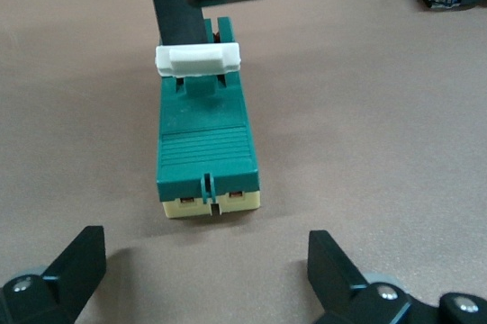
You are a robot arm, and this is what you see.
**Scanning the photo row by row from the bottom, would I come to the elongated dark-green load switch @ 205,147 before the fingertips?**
No

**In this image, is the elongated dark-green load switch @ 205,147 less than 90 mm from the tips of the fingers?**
Yes

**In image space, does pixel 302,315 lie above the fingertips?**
No

